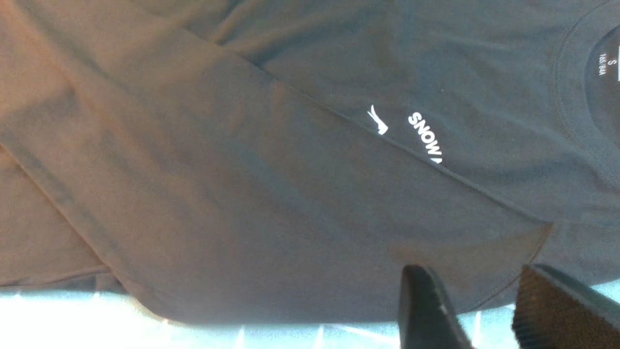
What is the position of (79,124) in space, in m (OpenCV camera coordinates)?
(-0.170, -0.041, 0.313)

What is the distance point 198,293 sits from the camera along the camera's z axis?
0.279 metres

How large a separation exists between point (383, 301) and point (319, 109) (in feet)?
0.458

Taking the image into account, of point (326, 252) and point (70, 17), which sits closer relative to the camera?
point (326, 252)

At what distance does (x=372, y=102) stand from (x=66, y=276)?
236 millimetres

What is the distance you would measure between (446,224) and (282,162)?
11.9 cm

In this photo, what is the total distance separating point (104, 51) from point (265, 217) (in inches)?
6.98

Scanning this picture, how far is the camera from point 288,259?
0.285m

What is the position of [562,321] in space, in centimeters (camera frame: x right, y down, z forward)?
(4.9, 2.8, 8.9)

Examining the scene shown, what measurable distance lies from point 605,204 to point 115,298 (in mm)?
326

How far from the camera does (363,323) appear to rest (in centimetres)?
27.4

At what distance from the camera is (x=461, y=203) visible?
0.970ft

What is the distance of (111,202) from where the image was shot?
0.297 meters

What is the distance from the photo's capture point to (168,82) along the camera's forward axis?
0.323m

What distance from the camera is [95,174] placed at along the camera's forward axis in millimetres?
302

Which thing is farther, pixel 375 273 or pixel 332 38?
pixel 332 38

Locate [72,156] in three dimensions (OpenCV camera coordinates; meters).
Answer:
(-0.171, -0.018, 0.306)

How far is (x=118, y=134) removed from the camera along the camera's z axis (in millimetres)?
311

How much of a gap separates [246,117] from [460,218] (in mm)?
164

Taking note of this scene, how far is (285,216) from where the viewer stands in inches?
11.56
